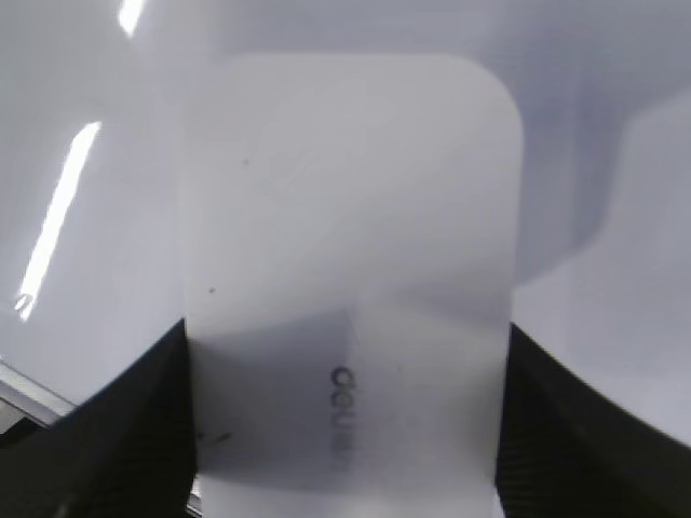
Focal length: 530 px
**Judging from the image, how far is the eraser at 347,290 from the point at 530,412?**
0.037 metres.

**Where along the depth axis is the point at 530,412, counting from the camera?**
0.090 metres.

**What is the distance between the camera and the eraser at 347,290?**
0.095 metres.

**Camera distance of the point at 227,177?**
0.093 metres.

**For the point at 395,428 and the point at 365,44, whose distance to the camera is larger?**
The point at 365,44.

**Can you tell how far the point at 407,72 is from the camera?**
0.091 metres.

